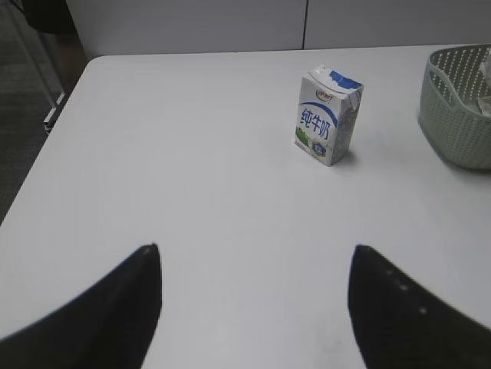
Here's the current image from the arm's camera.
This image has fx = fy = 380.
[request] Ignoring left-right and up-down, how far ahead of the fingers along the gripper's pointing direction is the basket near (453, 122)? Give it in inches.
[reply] 13.8
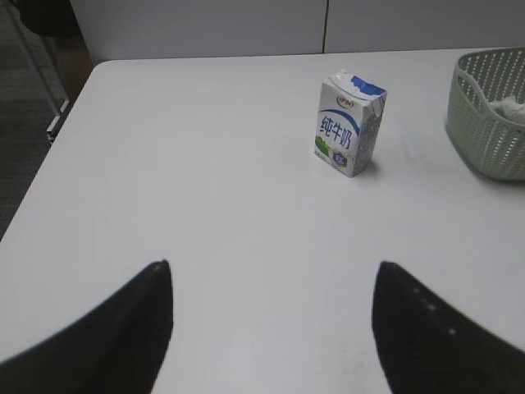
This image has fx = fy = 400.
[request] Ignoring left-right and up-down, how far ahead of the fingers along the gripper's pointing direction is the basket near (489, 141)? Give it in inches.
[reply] 13.6
